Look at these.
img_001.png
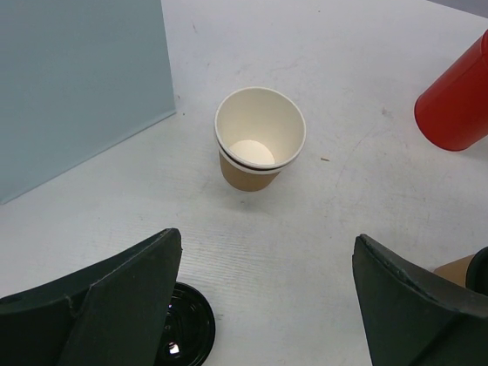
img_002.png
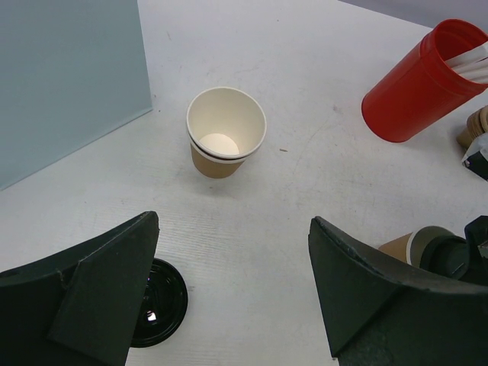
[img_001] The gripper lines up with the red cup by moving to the right.
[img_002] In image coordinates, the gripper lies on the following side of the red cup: left.
